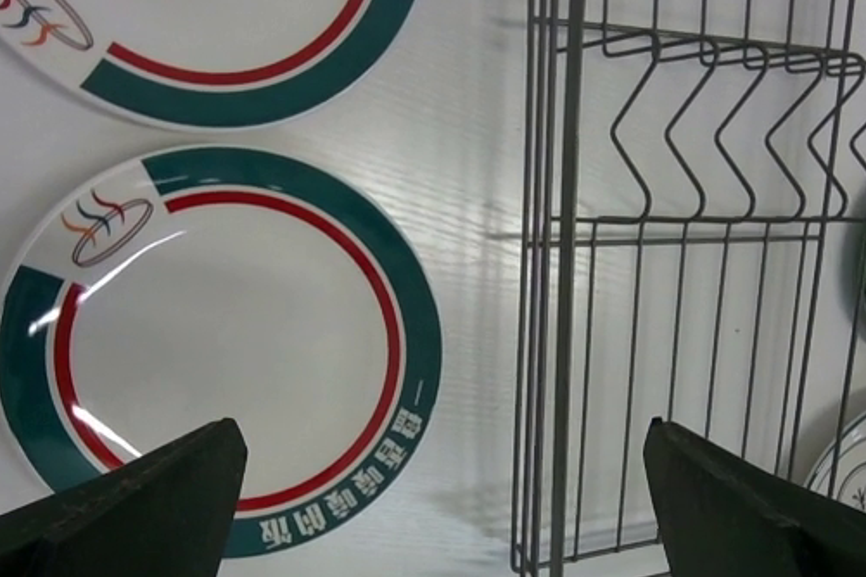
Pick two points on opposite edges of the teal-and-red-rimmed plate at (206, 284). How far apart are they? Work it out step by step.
True size ~ 20.1 cm
Opposite edges: (15, 265), (428, 420)
Apparent size = sqrt((428 - 15)**2 + (420 - 265)**2) = 441 px
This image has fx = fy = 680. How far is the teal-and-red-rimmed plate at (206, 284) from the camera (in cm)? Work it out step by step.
Distance from the camera = focal length * true size / apparent size = 680 * 20.1 / 441 = 31.0 cm
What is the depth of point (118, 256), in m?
0.31
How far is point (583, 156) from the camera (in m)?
0.37
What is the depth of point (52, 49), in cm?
27.8
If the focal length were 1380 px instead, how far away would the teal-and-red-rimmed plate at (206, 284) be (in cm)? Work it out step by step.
Distance from the camera = focal length * true size / apparent size = 1380 * 20.1 / 441 = 62.9 cm
